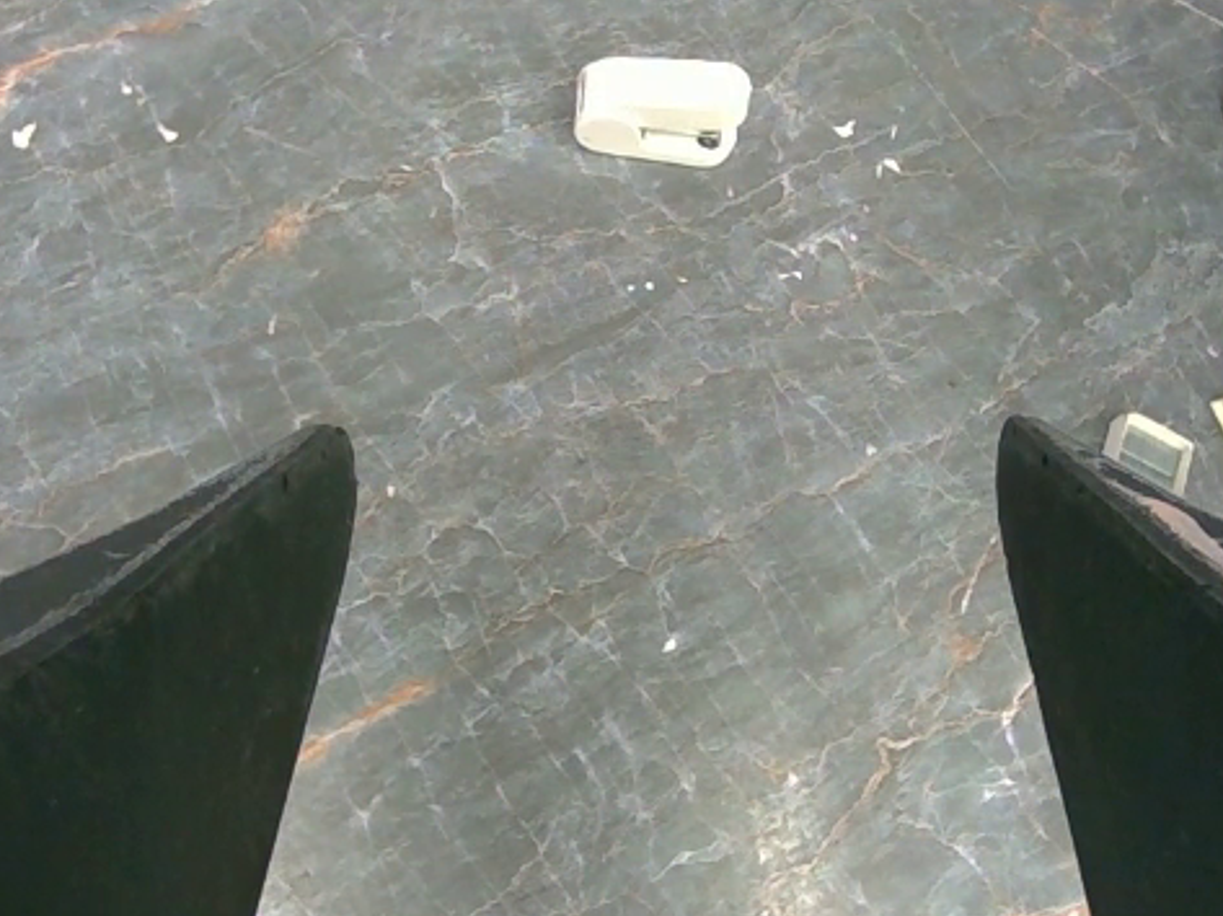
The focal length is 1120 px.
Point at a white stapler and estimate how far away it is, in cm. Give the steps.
Pixel: (663, 107)
Opposite edges: (578, 102), (743, 117)
Apparent size = √((743 − 578)² + (117 − 102)²) = 166 px
True size ≈ 6.3 cm
Depth = focal length × true size / apparent size = 1120 × 6.3 / 166 = 42.5 cm
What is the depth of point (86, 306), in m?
0.374
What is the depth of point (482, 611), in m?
0.364
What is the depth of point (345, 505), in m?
0.145
